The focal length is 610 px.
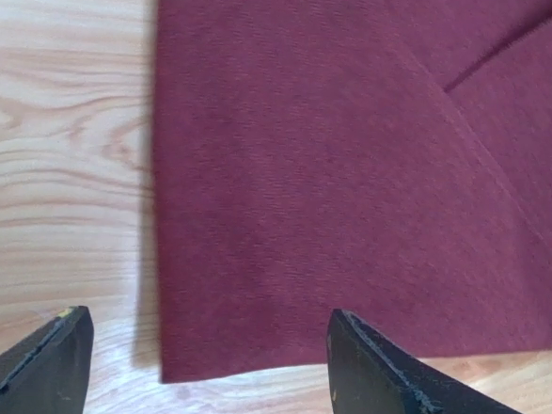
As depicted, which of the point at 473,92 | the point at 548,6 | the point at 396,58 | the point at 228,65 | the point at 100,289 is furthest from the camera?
the point at 548,6

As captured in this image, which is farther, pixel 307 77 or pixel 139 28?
pixel 307 77

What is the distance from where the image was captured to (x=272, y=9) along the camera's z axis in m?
0.245

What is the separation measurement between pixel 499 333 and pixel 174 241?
171 mm

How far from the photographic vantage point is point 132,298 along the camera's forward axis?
21.5 centimetres

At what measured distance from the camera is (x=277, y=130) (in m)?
0.245

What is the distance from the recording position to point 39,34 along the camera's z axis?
203mm

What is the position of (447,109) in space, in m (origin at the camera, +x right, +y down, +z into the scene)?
(0.076, -0.044, 0.290)

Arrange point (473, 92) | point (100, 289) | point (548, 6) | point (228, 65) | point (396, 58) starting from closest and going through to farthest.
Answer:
1. point (100, 289)
2. point (228, 65)
3. point (396, 58)
4. point (473, 92)
5. point (548, 6)

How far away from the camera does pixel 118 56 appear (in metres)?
0.216

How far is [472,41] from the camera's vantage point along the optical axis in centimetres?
30.1

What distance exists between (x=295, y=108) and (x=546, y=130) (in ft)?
0.487

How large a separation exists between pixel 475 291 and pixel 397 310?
0.161ft

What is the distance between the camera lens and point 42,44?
0.203 meters

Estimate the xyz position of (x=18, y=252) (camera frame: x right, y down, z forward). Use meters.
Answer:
(-0.087, 0.015, 0.196)

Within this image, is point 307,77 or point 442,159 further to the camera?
point 442,159

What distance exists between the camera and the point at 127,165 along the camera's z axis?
0.216m

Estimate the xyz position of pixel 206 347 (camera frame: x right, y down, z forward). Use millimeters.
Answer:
(-26, 52, 223)

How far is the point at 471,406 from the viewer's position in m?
0.090

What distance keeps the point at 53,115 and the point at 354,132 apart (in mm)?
124

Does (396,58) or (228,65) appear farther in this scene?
(396,58)

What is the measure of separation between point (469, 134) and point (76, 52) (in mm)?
182

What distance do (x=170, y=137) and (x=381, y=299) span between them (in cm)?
11.5
